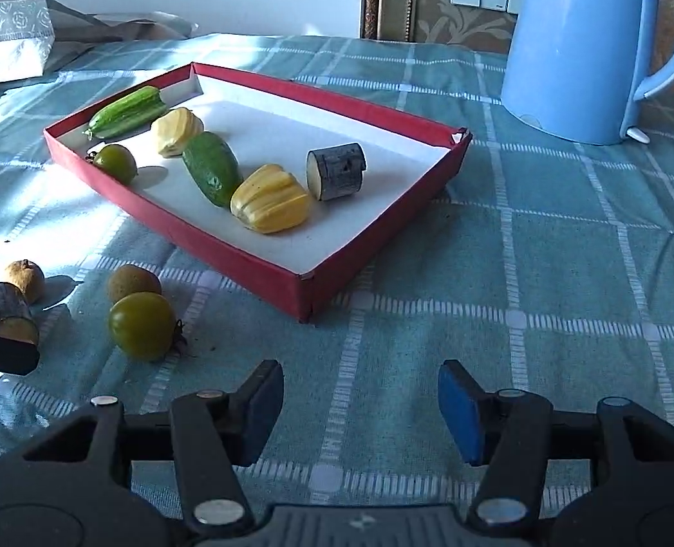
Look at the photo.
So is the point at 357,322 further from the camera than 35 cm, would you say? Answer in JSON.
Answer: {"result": false}
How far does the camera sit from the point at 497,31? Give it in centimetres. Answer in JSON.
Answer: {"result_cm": 64.1}
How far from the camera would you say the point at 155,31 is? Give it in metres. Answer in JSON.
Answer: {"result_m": 0.677}
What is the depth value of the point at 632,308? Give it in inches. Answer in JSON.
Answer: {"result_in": 10.3}
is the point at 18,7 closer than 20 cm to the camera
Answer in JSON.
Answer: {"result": false}
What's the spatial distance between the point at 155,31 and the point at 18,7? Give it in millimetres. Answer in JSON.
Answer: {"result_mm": 242}
